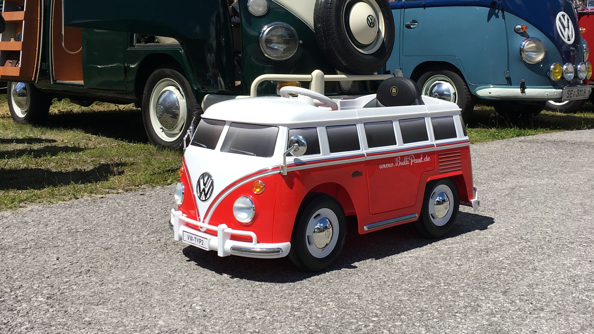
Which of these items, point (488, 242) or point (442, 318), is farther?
point (488, 242)

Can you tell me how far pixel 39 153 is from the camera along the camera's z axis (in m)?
7.48

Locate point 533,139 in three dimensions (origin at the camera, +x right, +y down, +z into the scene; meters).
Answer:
(3.48, -0.40, 8.91)

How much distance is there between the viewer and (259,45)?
6223 mm

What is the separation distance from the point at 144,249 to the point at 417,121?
7.13 ft

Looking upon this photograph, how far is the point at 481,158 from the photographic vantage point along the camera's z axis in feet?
25.0

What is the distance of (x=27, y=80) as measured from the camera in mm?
8953

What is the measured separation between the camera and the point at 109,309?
3.28m

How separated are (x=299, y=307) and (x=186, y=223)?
1.09m

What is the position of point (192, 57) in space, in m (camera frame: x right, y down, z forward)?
(-1.11, -1.17, 6.45)

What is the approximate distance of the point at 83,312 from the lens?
325cm

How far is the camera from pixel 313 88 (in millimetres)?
5637

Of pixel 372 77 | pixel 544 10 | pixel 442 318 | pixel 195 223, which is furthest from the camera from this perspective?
pixel 544 10

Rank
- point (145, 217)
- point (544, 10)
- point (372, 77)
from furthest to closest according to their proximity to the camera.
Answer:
point (544, 10)
point (372, 77)
point (145, 217)

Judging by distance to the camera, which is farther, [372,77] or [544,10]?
[544,10]

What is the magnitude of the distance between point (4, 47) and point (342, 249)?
24.0 feet

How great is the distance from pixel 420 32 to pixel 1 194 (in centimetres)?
666

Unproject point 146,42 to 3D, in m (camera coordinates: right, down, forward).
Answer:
(-1.86, -1.53, 7.47)

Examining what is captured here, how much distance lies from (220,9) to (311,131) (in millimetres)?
2978

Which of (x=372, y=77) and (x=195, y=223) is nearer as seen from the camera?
(x=195, y=223)

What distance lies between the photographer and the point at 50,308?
3303 mm

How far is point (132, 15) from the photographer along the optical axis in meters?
6.30

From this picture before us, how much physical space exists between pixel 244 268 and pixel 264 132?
904mm
